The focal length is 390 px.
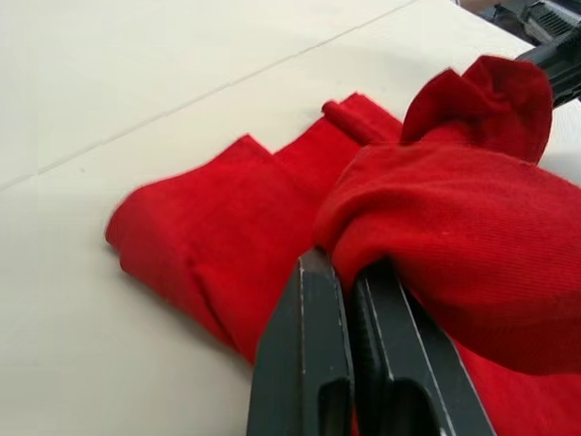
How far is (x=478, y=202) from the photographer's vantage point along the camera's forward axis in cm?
7.2

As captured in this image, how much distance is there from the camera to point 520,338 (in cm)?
6.5

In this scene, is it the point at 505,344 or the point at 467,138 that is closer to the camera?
the point at 505,344

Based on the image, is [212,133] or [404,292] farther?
[212,133]

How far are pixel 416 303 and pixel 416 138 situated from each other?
0.494ft

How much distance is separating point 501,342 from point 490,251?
0.016 m

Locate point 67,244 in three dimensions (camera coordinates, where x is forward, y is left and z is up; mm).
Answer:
(140, 80, -10)

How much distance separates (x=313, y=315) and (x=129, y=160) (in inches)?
5.53

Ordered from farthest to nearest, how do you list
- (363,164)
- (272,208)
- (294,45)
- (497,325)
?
(294,45) → (272,208) → (363,164) → (497,325)

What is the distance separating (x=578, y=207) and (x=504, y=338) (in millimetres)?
28

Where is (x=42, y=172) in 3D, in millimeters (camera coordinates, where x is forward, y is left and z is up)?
(160, 102, 19)

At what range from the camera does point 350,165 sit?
11.9 cm

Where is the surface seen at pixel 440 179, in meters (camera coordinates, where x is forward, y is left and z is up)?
(0.083, -0.032, 0.008)

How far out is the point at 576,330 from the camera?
0.207ft

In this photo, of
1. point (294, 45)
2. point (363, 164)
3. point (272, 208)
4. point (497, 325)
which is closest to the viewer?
point (497, 325)

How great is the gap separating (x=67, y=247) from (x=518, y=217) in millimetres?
140

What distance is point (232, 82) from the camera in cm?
23.8

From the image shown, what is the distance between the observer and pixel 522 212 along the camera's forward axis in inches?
2.72

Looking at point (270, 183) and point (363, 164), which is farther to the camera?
point (270, 183)

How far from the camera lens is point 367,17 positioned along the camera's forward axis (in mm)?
366

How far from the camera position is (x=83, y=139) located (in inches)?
7.01

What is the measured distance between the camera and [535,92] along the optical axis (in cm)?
18.8
